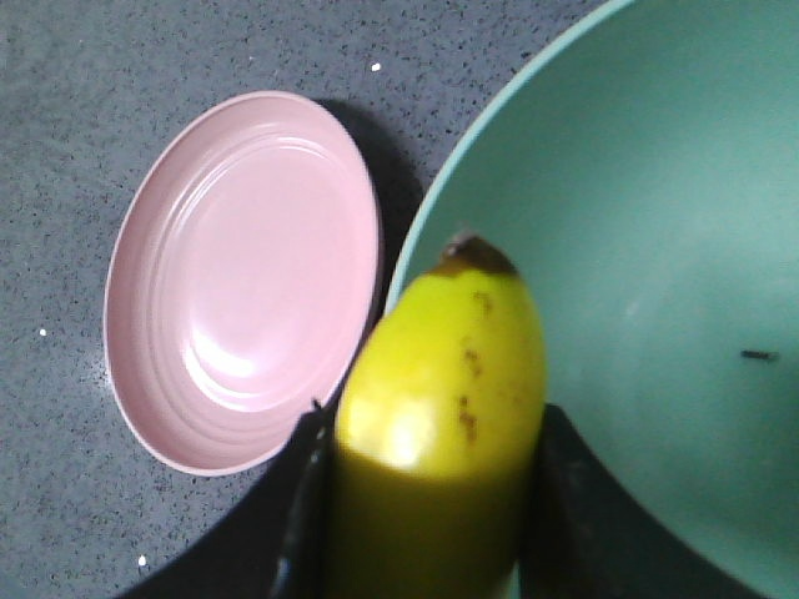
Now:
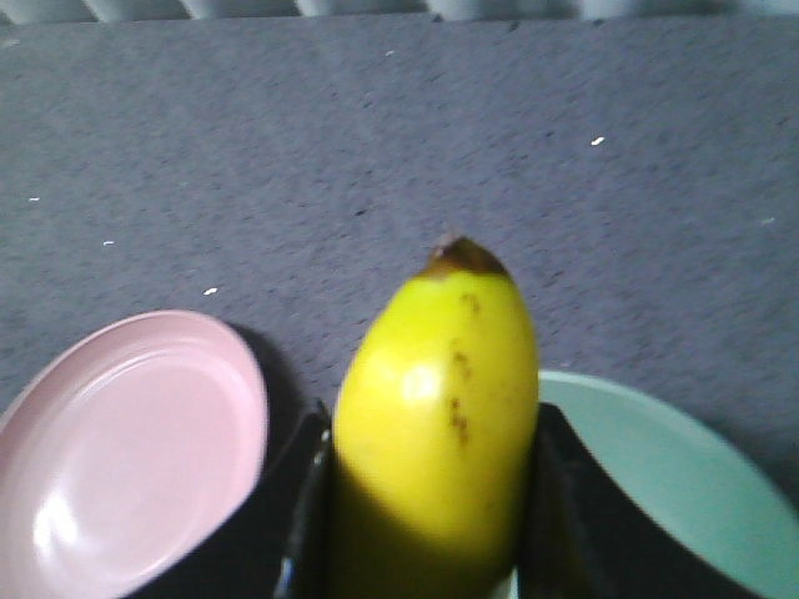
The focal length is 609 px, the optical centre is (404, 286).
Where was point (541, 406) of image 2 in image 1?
on the gripper
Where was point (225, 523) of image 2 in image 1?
on the gripper
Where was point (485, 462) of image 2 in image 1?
moved
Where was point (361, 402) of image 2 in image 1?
moved
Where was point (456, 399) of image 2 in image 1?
moved
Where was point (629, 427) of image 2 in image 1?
out of view
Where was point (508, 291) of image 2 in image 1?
moved
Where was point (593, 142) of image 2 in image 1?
out of view
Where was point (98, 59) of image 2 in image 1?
out of view
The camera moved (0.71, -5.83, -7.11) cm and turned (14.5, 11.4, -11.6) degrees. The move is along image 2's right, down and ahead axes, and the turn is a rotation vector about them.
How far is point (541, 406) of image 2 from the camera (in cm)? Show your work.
Same point in image 1: it moves with the camera, so can't triangulate
Estimated depth ≈ 10.2 cm
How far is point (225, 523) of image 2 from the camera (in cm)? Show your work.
Same point in image 1: it moves with the camera, so can't triangulate
Estimated depth ≈ 7.3 cm
